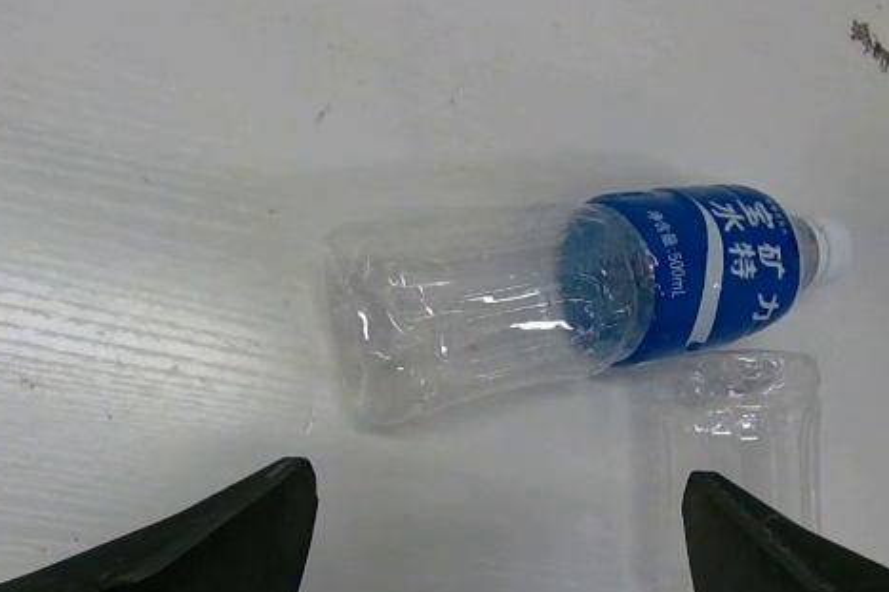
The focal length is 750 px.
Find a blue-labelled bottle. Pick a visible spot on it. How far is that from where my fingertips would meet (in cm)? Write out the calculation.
Where the fingertips would meet: pixel (494, 482), depth ≈ 14.9 cm
Blue-labelled bottle: pixel (455, 307), depth ≈ 28.3 cm
Forward = object depth - fingertip depth = 28.3 - 14.9 = 13.4 cm
Right of the fingertips ≈ -2.0 cm
Down from the fingertips ≈ -5.1 cm
Total distance = sqrt(forward^2 + right^2 + down^2) = sqrt(13.4^2 + (-2.0)^2 + (-5.1)^2) = 14.5 cm
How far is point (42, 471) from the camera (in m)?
0.231
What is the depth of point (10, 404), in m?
0.229
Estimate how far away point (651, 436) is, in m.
0.313
